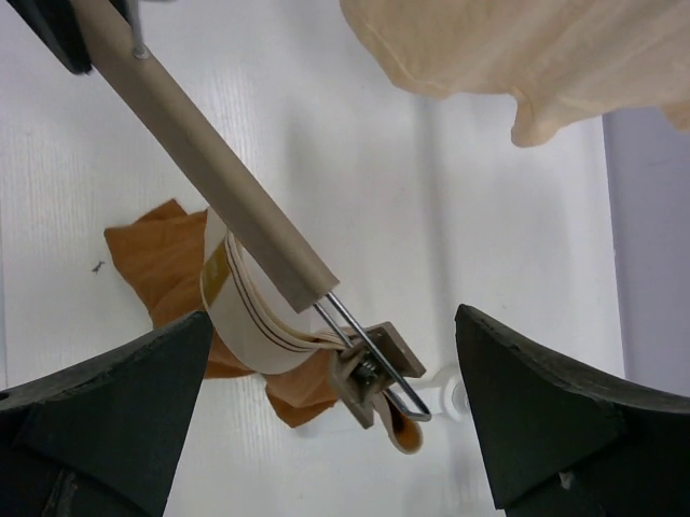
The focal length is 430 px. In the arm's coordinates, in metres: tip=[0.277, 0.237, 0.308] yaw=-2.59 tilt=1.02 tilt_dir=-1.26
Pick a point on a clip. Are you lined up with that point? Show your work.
Clip: at (367, 377)
Going straight down, the gripper lands at: (237, 310)
Gap right in the image ≈ 0.016 m
Gap up in the image ≈ -0.022 m
Image right, in the arm's axes = (cos(yaw), sin(yaw)) = (cos(-2.59), sin(-2.59)) = (-0.852, -0.524)
Image up, in the arm's axes = (-sin(yaw), cos(yaw)) = (0.524, -0.852)
Move = gap right × image right + gap up × image up = 0.016 × (-0.852, -0.524) + (-0.022) × (0.524, -0.852) = (-0.025, 0.010) m
New position = tip + move = (0.277, 0.237) + (-0.025, 0.010) = (0.252, 0.247) m
Distance to move = √((-0.025)² + 0.010²) = 0.027 m
Lined up (within 0.02 m)? 0.027 ≥ 0.02, so no
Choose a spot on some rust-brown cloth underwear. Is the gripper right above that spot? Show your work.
Rust-brown cloth underwear: at (153, 266)
Going straight down, the gripper lands at: (237, 310)
Gap right in the image ≈ -0.074 m
Gap up in the image ≈ 0.038 m
Image right, in the arm's axes = (cos(yaw), sin(yaw)) = (cos(-2.59), sin(-2.59)) = (-0.852, -0.524)
Image up, in the arm's axes = (-sin(yaw), cos(yaw)) = (0.524, -0.852)
Move = gap right × image right + gap up × image up = -0.074 × (-0.852, -0.524) + 0.038 × (0.524, -0.852) = (0.083, 0.006) m
New position = tip + move = (0.277, 0.237) + (0.083, 0.006) = (0.360, 0.243) m
Distance to move = √(0.083² + 0.006²) = 0.083 m
Lined up (within 0.02 m)? 0.083 ≥ 0.02, so no
